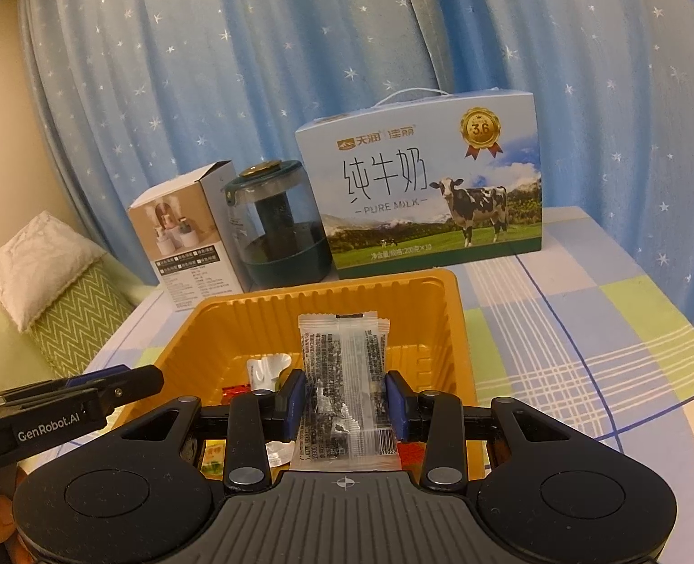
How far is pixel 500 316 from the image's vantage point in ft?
1.03

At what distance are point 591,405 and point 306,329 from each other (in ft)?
0.75

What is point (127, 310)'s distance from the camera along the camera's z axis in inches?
39.73

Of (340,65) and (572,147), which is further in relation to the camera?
(340,65)

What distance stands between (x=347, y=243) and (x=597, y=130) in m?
0.47

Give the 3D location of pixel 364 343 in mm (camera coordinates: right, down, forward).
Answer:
(8, 27, 146)

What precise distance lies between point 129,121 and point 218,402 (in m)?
0.99

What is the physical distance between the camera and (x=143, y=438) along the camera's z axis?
6.7 centimetres

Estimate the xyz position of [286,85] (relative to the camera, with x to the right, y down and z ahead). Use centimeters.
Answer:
(-11.8, -39.2, 58.5)

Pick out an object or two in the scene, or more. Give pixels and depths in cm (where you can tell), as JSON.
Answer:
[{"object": "green cushion", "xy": [70, 319], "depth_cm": 82.8}, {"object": "clear black-speckled snack packet", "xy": [342, 373]}]

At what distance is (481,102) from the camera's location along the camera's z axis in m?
0.31

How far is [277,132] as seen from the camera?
0.66 meters

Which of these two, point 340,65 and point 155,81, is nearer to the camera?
point 340,65

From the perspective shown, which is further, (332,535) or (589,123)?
(589,123)

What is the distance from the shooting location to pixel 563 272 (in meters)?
0.34

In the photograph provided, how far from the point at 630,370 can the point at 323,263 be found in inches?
14.67

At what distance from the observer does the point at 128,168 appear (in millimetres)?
913

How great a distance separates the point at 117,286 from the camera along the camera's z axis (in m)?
1.04
